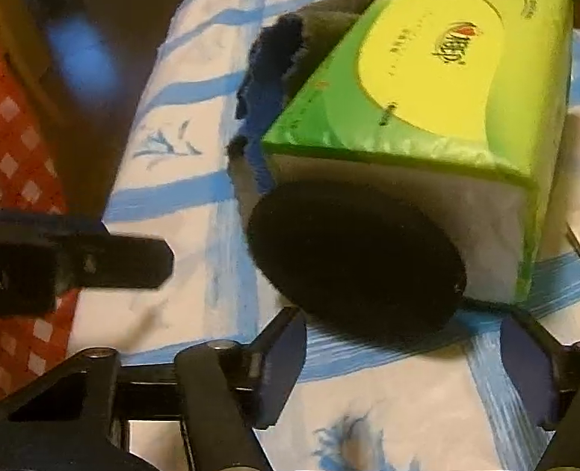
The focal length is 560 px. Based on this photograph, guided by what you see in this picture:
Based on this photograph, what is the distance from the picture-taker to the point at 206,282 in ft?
0.90

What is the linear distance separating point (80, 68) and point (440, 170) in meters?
2.10

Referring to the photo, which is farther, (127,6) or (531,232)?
(127,6)

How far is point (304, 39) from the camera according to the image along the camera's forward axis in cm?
24.7

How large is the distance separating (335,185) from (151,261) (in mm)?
70

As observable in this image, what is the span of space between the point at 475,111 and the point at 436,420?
0.364ft

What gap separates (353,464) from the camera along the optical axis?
191mm

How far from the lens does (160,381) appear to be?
101 millimetres

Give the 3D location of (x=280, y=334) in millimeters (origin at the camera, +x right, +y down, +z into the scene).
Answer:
(-3, 23, 128)

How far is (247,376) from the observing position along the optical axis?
0.11 meters

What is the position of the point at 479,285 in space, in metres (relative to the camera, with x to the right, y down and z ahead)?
(0.071, 0.020, 0.204)

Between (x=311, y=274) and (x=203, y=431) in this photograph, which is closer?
(x=203, y=431)

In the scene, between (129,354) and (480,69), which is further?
(129,354)

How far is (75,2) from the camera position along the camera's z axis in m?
2.70

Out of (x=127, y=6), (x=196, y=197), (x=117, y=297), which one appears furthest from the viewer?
(x=127, y=6)

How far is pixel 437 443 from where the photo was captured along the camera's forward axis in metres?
0.19

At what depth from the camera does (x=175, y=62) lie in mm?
461

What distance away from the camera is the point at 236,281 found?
0.885 feet

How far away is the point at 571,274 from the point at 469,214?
69 mm

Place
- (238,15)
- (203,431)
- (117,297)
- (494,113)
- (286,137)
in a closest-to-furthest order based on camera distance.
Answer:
(203,431) < (494,113) < (286,137) < (117,297) < (238,15)

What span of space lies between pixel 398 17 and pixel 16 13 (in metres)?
2.03

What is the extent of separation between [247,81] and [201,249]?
3.52 inches

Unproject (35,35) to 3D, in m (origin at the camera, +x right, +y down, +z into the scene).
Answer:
(-1.051, -0.751, 1.970)
